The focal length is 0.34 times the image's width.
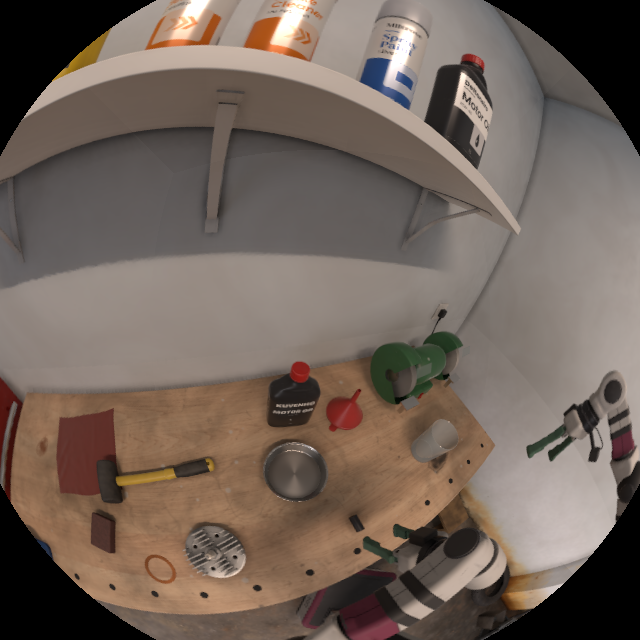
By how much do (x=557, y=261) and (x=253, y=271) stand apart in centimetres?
132.3

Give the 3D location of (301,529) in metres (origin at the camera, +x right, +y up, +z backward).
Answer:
(-0.041, -0.462, -0.317)

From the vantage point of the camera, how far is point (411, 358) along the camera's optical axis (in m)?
0.541

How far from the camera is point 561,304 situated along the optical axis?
57.6 cm

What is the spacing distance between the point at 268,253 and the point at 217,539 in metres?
0.614

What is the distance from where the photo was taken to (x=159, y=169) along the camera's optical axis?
0.218m

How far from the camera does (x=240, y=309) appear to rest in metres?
0.465

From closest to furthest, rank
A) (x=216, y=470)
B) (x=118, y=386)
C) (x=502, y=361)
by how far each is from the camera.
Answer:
(x=216, y=470)
(x=118, y=386)
(x=502, y=361)

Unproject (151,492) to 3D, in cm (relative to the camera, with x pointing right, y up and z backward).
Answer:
(-38.5, -39.4, -27.1)

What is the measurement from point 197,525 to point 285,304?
0.570 m

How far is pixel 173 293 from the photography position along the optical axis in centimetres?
36.6

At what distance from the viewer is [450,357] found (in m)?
0.700

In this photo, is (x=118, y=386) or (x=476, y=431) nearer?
(x=118, y=386)

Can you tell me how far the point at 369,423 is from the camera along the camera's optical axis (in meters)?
0.594

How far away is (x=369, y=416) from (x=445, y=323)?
27.79 inches

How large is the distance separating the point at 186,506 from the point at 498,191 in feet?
4.617

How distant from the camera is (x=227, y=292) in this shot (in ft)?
1.392

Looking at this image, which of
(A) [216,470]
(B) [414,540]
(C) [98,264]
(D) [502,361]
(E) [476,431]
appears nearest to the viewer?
(B) [414,540]

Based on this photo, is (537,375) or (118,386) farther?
(537,375)

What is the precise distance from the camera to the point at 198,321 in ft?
1.422

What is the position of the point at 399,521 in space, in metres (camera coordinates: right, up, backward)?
(0.201, -0.509, -0.351)

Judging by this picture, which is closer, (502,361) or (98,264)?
(98,264)

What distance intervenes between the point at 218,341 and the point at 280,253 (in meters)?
0.263
